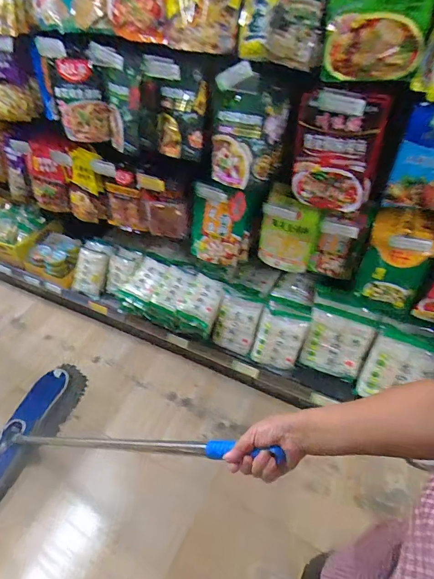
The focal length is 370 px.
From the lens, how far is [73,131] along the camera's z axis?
1.35m

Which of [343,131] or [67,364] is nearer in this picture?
[343,131]

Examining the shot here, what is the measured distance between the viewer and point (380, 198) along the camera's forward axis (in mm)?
1022

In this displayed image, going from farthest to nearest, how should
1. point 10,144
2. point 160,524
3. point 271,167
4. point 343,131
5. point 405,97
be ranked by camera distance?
point 10,144, point 160,524, point 271,167, point 343,131, point 405,97

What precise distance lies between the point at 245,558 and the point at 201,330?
80.2 cm

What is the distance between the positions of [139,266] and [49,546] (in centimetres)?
109.5

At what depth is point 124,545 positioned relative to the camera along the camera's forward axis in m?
1.23

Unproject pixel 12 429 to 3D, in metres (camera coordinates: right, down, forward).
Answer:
(-0.781, 0.535, 1.403)

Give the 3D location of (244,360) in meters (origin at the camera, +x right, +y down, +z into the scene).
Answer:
(0.115, 0.296, 1.529)

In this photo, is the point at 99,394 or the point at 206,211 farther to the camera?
the point at 99,394

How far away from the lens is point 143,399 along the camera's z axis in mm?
1577

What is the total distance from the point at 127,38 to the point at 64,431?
4.596 ft

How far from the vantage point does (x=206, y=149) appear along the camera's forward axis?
46.76 inches

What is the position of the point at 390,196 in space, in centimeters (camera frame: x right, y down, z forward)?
(48.0, -25.7, 101.3)

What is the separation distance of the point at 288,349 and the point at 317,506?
1.833 feet

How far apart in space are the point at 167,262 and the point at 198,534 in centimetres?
107.0

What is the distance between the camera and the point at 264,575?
1215 mm

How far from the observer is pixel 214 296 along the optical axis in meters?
1.52

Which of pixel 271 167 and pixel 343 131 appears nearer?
pixel 343 131

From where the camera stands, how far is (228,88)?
954 mm

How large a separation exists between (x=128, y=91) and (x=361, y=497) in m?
1.59

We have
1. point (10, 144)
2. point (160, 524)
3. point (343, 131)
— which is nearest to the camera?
point (343, 131)

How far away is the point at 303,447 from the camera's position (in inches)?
19.04
